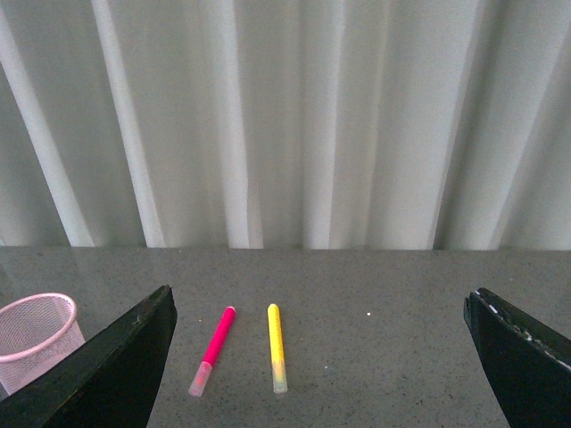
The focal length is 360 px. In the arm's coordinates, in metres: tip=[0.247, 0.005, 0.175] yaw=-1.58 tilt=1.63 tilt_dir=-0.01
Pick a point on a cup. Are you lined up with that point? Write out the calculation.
Cup: pixel (37, 335)
Spot straight below the gripper: below the picture
Offset right in the picture ~ -0.300 m
Offset up in the picture ~ 0.216 m
Picture right, in the arm's axes = (cos(yaw), sin(yaw)) = (cos(-1.58), sin(-1.58)) = (-0.009, -1.000)
Picture up, in the arm's axes = (-sin(yaw), cos(yaw)) = (1.000, -0.009)
Move = offset right * picture right + offset up * picture up = -0.300 * (-0.009, -1.000) + 0.216 * (1.000, -0.009) = (0.219, 0.298) m
New position = tip + move = (0.247, 0.005) + (0.219, 0.298) = (0.466, 0.303) m
Distance to move = sqrt(0.219**2 + 0.298**2) = 0.370 m
Lined up (within 0.02 m)? 0.370 >= 0.02, so no
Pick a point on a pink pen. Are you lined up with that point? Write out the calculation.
Pink pen: pixel (212, 349)
Spot straight below the gripper: below the picture
Offset right in the picture ~ -0.107 m
Offset up in the picture ~ 0.235 m
Picture right, in the arm's axes = (cos(yaw), sin(yaw)) = (cos(-1.58), sin(-1.58)) = (-0.009, -1.000)
Picture up, in the arm's axes = (-sin(yaw), cos(yaw)) = (1.000, -0.009)
Move = offset right * picture right + offset up * picture up = -0.107 * (-0.009, -1.000) + 0.235 * (1.000, -0.009) = (0.236, 0.105) m
New position = tip + move = (0.247, 0.005) + (0.236, 0.105) = (0.483, 0.110) m
Distance to move = sqrt(0.236**2 + 0.105**2) = 0.258 m
Lined up (within 0.02 m)? 0.258 >= 0.02, so no
